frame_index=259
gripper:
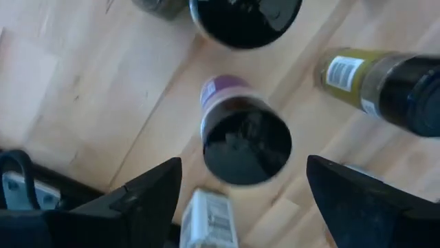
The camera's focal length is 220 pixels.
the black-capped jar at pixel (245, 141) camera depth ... 0.10 meters
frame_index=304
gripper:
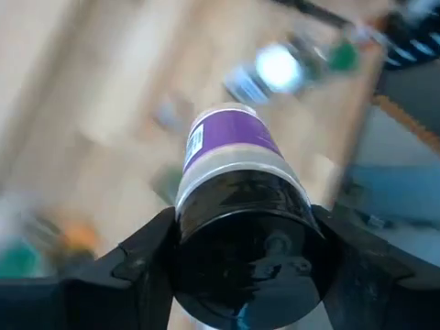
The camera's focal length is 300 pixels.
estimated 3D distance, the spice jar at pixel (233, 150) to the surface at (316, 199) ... 0.43 meters
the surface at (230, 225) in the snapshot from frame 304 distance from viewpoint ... 0.08 meters
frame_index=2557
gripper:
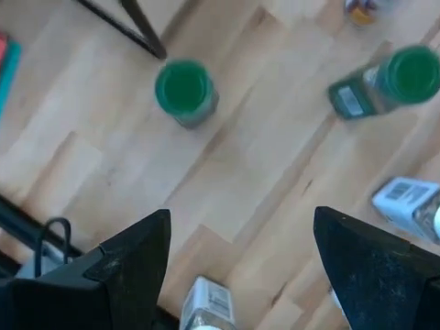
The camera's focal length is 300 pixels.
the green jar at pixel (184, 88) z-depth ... 0.22 meters
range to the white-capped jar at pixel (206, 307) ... 0.27 meters
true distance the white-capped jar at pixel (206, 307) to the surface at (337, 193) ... 0.19 meters
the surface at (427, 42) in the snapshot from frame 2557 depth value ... 0.33 meters
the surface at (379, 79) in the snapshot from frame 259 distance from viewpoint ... 0.13 meters
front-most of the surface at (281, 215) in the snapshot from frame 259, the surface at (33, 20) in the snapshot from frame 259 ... the surface at (33, 20) in the snapshot from frame 259
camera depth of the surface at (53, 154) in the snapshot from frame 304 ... 0.35 meters
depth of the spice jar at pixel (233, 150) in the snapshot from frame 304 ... 0.10 meters
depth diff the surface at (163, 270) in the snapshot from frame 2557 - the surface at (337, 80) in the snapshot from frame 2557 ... -0.23 meters
